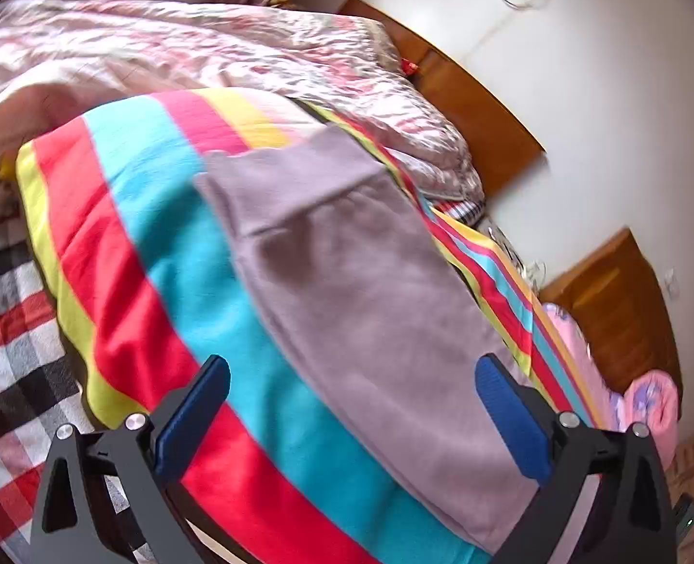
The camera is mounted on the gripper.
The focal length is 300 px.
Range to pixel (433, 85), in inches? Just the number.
52.9
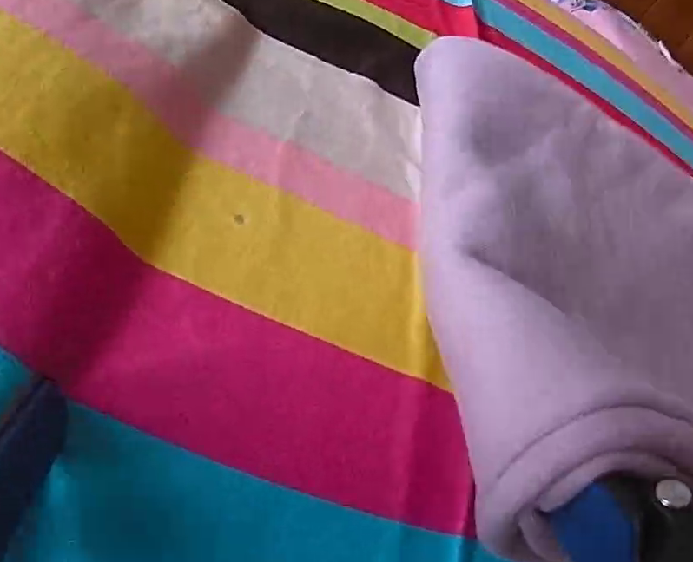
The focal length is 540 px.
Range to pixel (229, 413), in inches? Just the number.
4.6
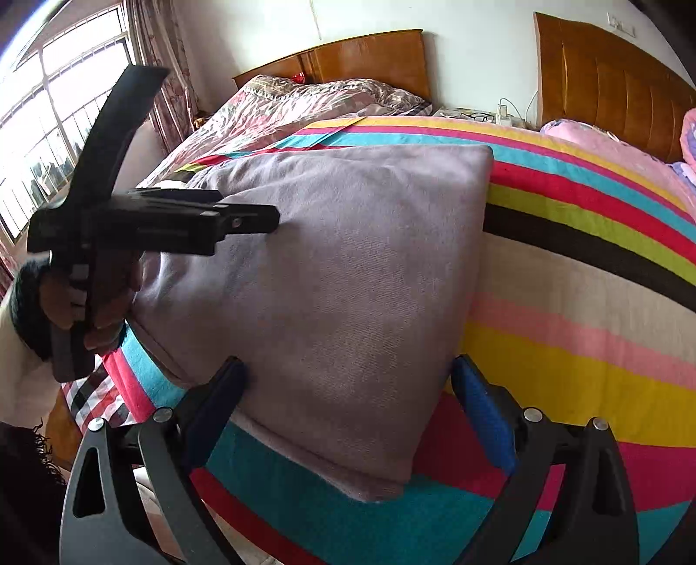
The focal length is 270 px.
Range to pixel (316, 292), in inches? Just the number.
4.9
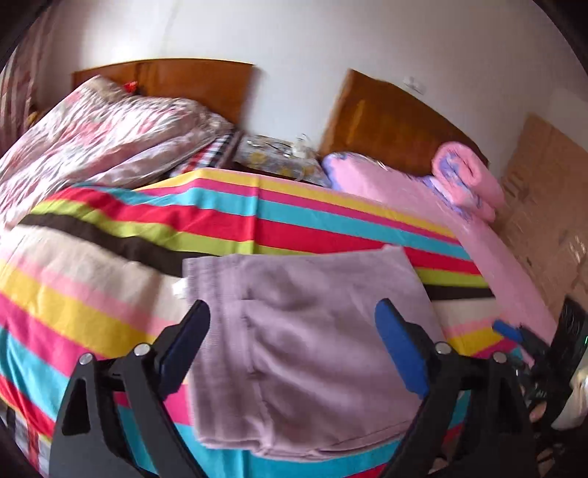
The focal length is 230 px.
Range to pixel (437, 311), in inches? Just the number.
14.0
